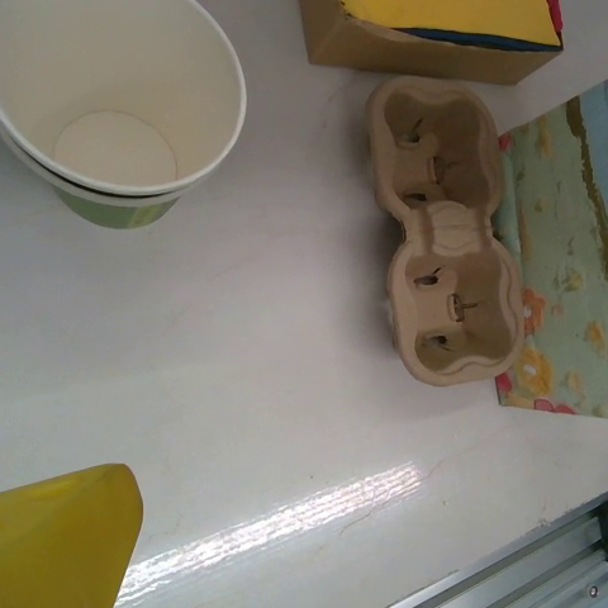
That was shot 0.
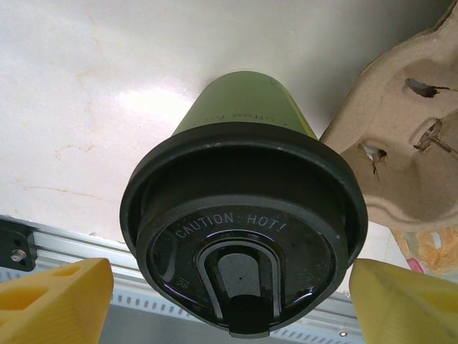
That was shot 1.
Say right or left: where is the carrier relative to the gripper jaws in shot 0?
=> right
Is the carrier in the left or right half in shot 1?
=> right
